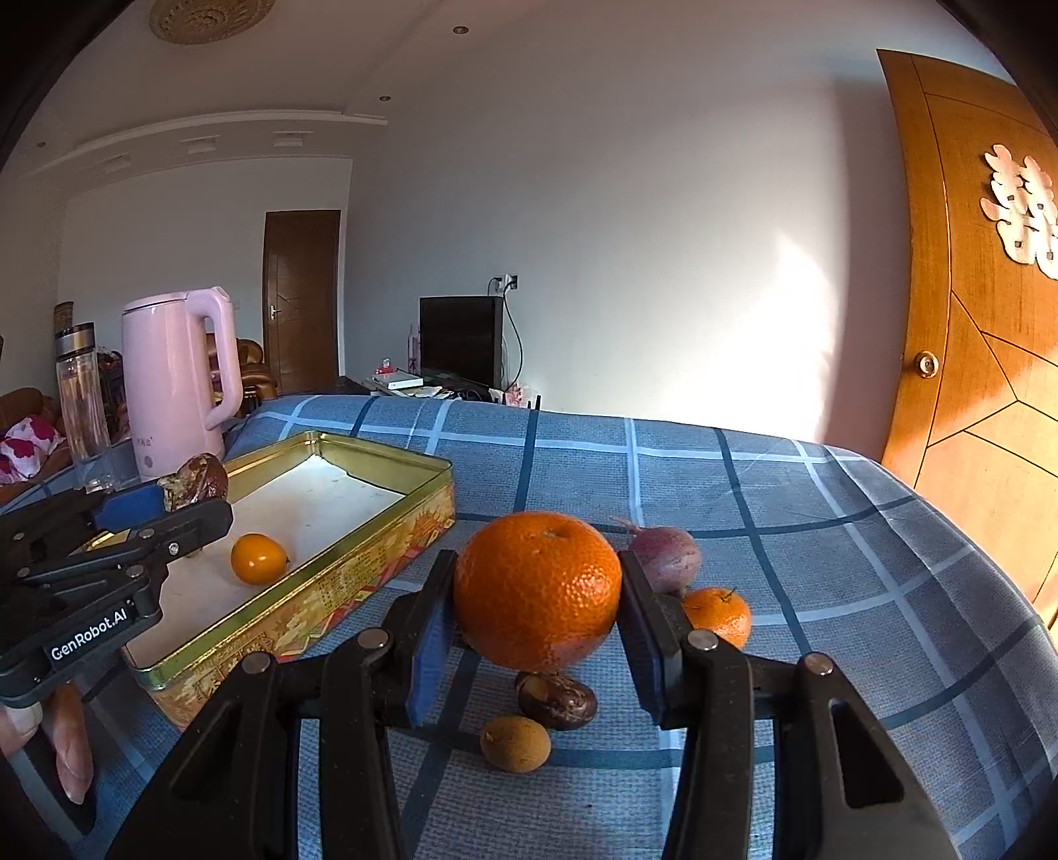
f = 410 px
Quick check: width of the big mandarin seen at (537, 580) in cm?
4.2 cm
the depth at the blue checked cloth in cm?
25.6 cm
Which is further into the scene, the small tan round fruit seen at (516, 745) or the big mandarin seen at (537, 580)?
the small tan round fruit
